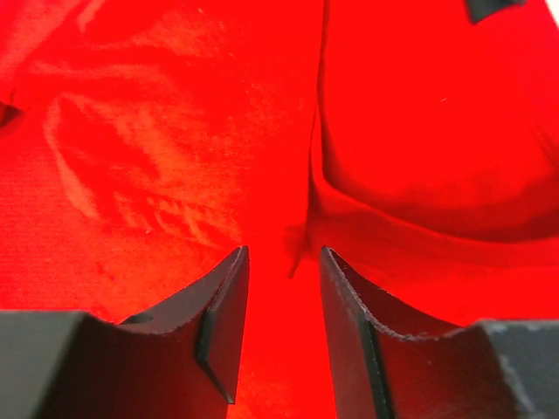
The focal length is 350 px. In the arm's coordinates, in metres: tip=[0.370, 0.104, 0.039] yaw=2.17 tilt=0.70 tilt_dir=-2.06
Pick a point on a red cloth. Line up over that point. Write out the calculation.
Red cloth: at (177, 117)
Going straight down, the gripper lands at: (301, 239)
Offset right in the picture ≈ -0.068 m
Offset up in the picture ≈ 0.058 m
Picture right, in the arm's axes = (cos(yaw), sin(yaw)) = (cos(2.17), sin(2.17)) = (-0.564, 0.826)
Picture up, in the arm's axes = (-sin(yaw), cos(yaw)) = (-0.826, -0.564)
Move = offset right × picture right + offset up × picture up = -0.068 × (-0.564, 0.826) + 0.058 × (-0.826, -0.564) = (-0.010, -0.089) m
New position = tip + move = (0.370, 0.104) + (-0.010, -0.089) = (0.360, 0.015) m
Length of the move = √((-0.010)² + (-0.089)²) = 0.090 m
Lined up already (within 0.02 m)? 0.090 ≥ 0.02, so no
